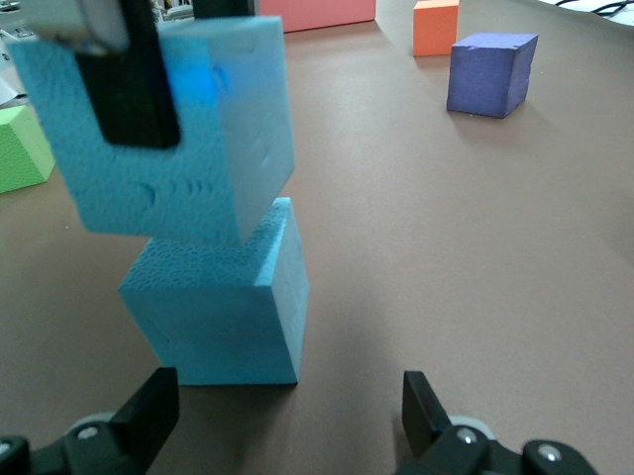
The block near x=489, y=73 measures 3 inches across.
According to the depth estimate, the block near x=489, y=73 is 14 inches from the camera.
